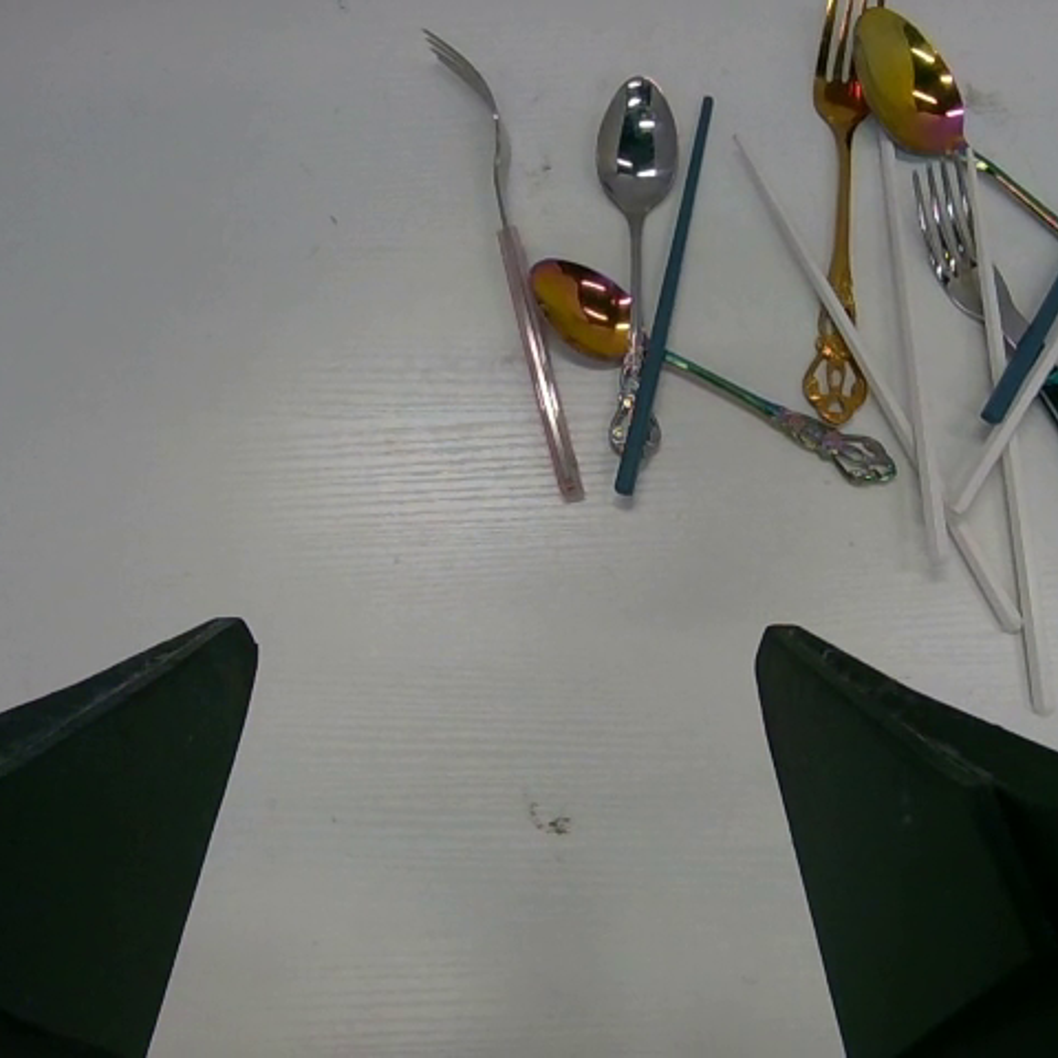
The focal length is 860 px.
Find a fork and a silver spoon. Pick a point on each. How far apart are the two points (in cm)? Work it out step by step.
Fork: at (512, 254), depth ≈ 35.8 cm
Silver spoon: at (640, 126), depth ≈ 35.2 cm
Gap across the image ≈ 7.3 cm
Depth gap = 35.8 − 35.2 = 0.6 cm
Total distance = √(gap across the image² + depth gap²) = √(7.3² + 0.6²) = 7.3 cm
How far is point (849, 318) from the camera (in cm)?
34.8
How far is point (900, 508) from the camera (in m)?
0.337
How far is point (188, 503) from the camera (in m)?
0.348
